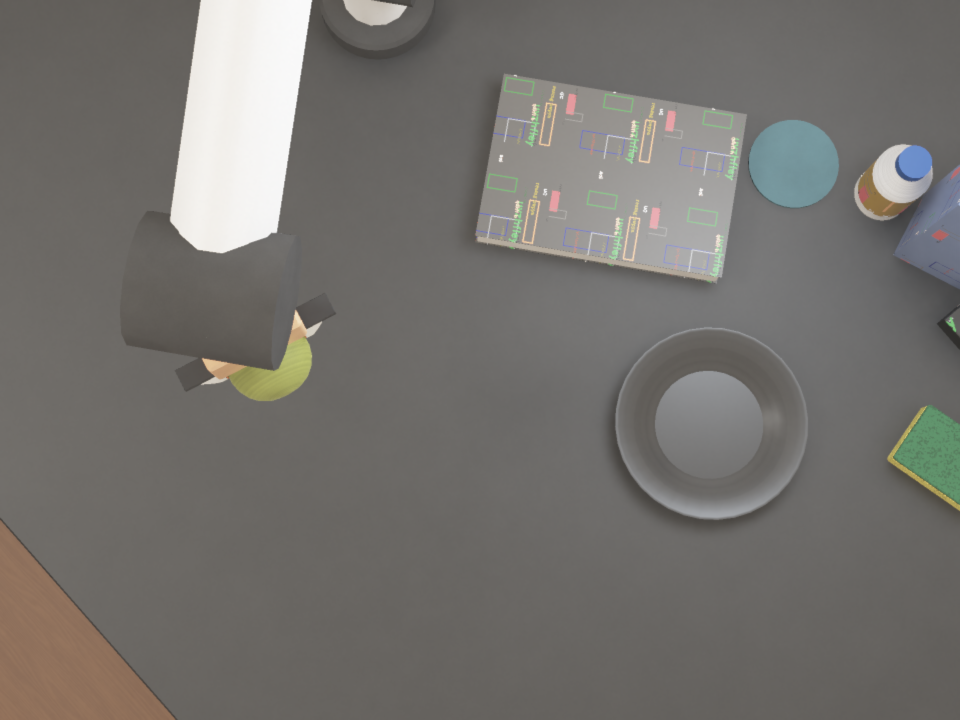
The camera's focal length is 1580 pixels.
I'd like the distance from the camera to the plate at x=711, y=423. about 1.50 m
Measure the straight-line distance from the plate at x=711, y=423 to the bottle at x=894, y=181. about 0.28 m
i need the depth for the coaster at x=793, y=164 about 1.53 m
